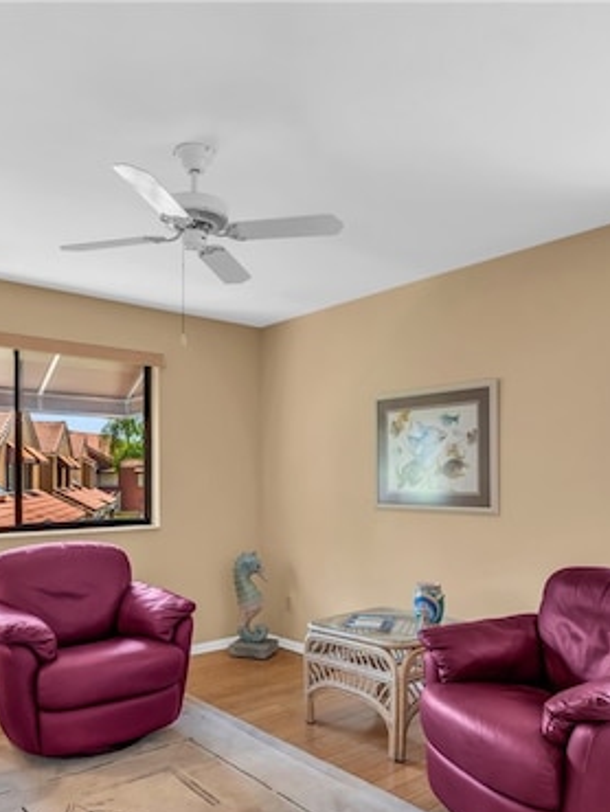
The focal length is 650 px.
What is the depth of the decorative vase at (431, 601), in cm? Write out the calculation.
Endpoints: (428, 582), (428, 625)
Physical size ≈ 22.5 cm
Size in pixels = 625 − 582 = 43 px
Distance from the camera = focal length × physical size ÷ size in pixels = 650 × 22.5 ÷ 43 = 340.1 cm
